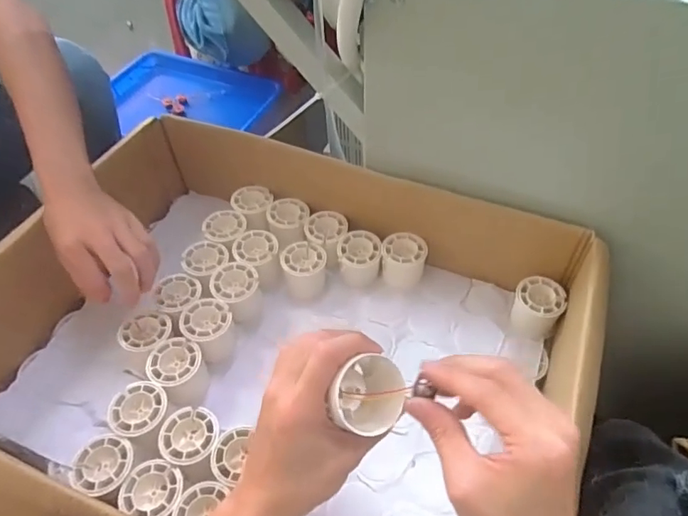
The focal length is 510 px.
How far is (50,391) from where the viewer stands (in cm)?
57.4

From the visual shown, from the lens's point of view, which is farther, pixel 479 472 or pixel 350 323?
pixel 350 323

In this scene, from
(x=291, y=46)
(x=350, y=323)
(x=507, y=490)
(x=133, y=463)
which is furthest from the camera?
(x=350, y=323)

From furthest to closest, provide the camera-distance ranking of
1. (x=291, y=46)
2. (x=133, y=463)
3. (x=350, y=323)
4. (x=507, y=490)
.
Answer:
(x=350, y=323)
(x=291, y=46)
(x=133, y=463)
(x=507, y=490)

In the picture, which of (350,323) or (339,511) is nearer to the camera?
(339,511)

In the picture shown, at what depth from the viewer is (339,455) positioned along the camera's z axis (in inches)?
12.90

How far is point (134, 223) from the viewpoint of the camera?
0.53m

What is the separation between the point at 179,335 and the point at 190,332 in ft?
0.06

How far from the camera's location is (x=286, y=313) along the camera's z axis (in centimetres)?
62.9

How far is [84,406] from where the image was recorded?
0.56 metres

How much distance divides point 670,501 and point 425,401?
195 mm

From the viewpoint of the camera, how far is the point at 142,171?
68.9 centimetres

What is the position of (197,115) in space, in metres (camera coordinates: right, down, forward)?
(-0.287, -0.280, 1.002)

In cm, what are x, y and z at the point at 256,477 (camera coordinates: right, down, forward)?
(-5.5, 14.1, 32.6)

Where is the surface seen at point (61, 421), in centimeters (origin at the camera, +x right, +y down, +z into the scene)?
(-30.0, 17.4, 54.7)

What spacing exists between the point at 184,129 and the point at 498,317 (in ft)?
1.56

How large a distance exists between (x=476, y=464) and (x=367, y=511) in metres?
0.24

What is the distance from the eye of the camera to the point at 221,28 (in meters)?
0.91

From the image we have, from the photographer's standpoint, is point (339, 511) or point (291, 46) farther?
point (291, 46)

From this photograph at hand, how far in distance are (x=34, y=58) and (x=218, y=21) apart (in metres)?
0.42

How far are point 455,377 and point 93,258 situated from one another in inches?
14.99

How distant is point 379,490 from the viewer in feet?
1.58

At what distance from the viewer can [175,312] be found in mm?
567
